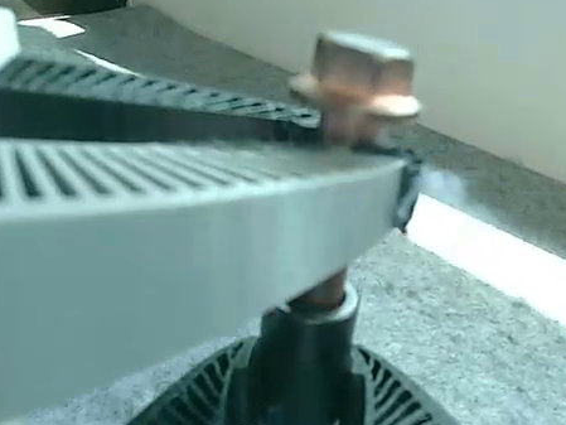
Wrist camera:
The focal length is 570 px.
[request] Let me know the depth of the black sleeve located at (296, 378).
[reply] 11.0 cm.
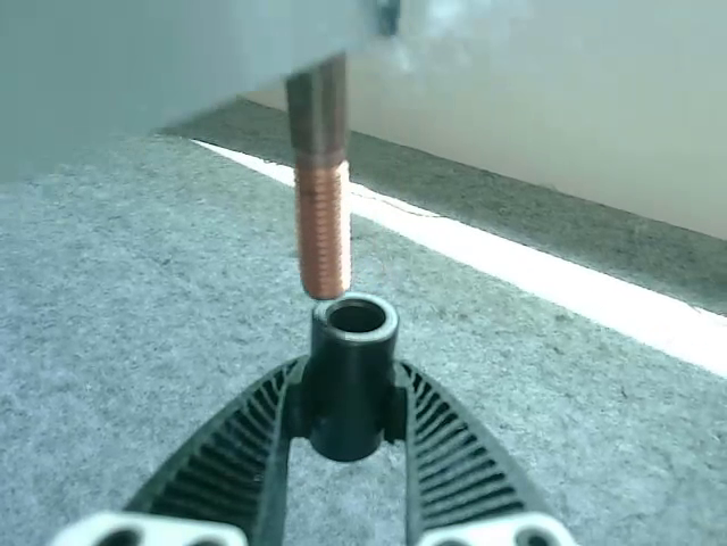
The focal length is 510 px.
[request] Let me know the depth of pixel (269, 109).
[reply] 66.1 cm.
